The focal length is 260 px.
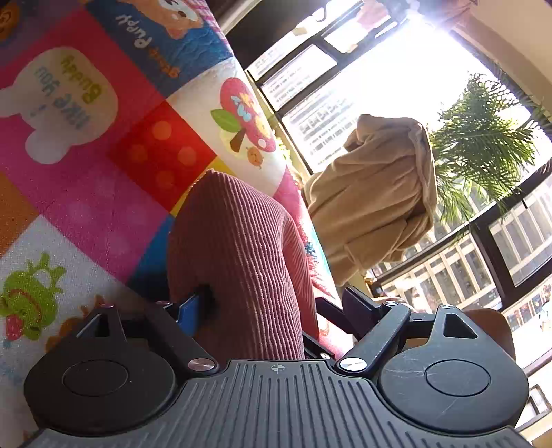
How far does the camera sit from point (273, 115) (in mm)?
2436

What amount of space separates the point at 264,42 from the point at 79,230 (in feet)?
3.251

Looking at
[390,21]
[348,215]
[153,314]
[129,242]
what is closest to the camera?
[153,314]

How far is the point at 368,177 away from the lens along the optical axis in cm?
81.4

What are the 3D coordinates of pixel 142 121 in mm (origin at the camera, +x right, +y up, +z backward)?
(-147, 116, -241)

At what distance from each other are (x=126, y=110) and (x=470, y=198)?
201.1 cm

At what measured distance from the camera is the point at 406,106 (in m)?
1.906

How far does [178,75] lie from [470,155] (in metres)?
1.764

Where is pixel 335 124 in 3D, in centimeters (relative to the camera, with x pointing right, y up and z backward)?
(58.5, 99.6, -232.9)

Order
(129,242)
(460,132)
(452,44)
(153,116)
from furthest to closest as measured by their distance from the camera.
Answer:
(452,44) → (460,132) → (153,116) → (129,242)

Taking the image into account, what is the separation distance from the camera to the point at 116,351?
6.0cm

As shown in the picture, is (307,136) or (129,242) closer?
(129,242)

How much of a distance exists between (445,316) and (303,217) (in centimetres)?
33.4

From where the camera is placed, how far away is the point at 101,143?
0.700ft

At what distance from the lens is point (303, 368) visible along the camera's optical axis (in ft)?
0.201

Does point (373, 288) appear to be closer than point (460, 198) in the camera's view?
No

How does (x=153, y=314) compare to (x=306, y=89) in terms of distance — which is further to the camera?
(x=306, y=89)

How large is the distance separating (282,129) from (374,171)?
1.800 meters

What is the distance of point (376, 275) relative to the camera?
74.61 inches

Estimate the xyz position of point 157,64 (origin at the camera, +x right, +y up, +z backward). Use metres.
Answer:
(-0.140, 0.193, -0.239)

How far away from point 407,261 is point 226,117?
1821mm

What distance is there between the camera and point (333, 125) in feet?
7.678

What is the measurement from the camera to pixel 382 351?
0.220ft
